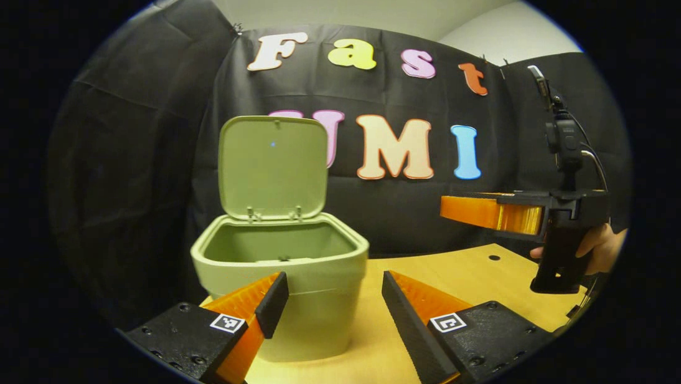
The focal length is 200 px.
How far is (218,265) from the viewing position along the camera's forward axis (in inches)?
5.67

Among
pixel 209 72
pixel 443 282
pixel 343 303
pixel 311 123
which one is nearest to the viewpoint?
pixel 343 303

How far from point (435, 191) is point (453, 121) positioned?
383 mm

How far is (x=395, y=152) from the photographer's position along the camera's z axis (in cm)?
76.3

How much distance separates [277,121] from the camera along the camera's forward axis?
29.4 centimetres

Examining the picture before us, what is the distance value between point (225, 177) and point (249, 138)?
8.4 cm

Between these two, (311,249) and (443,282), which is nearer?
(311,249)

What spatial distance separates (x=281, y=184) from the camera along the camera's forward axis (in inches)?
12.76

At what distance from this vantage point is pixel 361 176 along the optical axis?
0.77m

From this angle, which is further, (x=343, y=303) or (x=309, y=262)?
(x=343, y=303)

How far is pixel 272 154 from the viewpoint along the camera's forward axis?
30.6cm

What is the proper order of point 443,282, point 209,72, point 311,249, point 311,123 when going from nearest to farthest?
point 311,123 < point 311,249 < point 443,282 < point 209,72

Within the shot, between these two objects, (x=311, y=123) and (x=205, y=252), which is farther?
(x=311, y=123)

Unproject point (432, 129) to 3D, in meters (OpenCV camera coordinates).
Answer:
(0.409, -0.309, 0.759)

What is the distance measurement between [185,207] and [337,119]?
757 mm

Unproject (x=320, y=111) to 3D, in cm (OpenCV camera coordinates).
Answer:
(-7.7, -36.1, 72.2)

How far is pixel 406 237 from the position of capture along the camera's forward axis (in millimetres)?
808

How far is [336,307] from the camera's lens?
0.662 ft

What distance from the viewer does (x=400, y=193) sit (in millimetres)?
780

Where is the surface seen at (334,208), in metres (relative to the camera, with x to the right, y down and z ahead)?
(-0.023, 0.074, 0.769)

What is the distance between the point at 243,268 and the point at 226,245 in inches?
6.15

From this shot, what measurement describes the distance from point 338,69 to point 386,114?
12.43 inches

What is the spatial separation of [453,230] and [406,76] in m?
0.85
